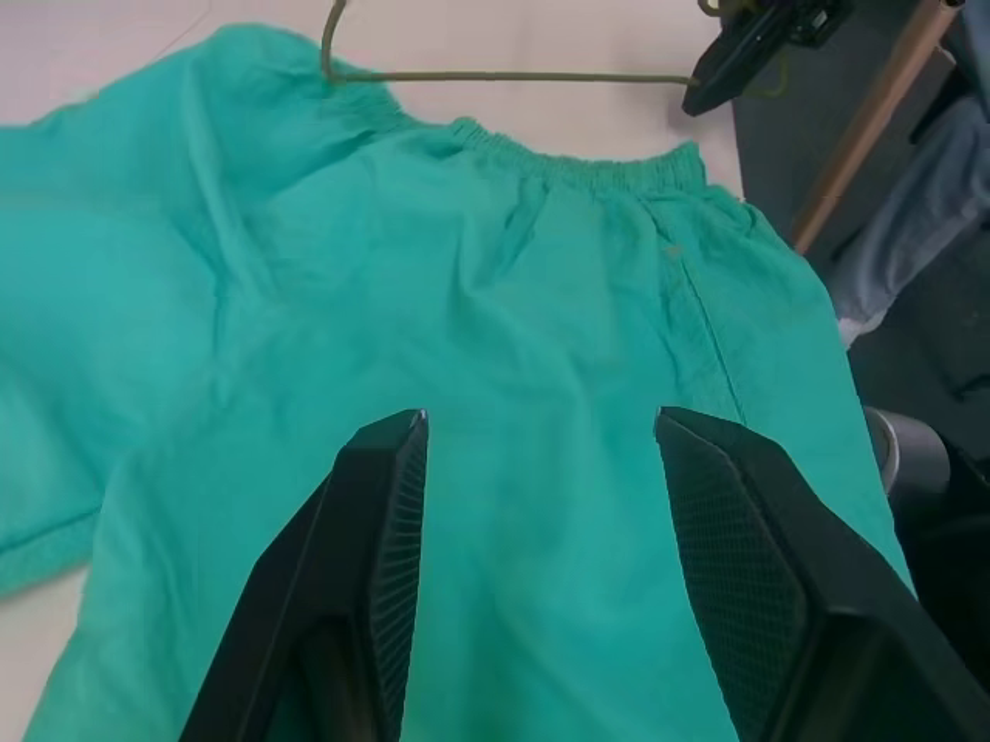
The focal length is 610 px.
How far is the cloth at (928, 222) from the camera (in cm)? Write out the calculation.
Physical size ≈ 14.1 cm
Opposite edges: (889, 195), (953, 240)
Size in pixels = √((953 - 889)² + (240 - 195)²) = 78 px
Distance from the camera = focal length · physical size / size in pixels = 610 · 14.1 / 78 = 110.3 cm
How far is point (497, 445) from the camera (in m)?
0.205
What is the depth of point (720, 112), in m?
0.375
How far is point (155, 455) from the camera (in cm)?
18.5
